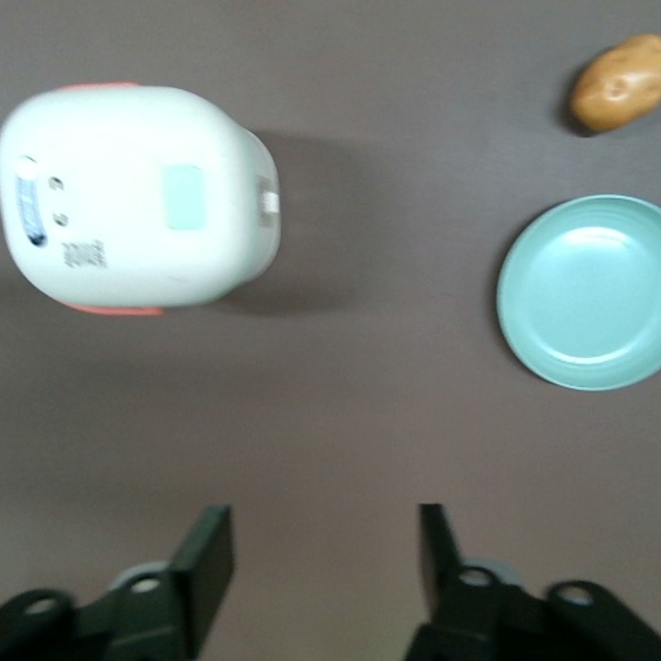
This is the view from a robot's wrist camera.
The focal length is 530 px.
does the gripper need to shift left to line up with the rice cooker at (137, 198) yep
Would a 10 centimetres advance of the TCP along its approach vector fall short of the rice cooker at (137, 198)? yep
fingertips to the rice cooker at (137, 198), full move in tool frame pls left: 15.5 centimetres, up: 11.9 centimetres, forward: 24.3 centimetres
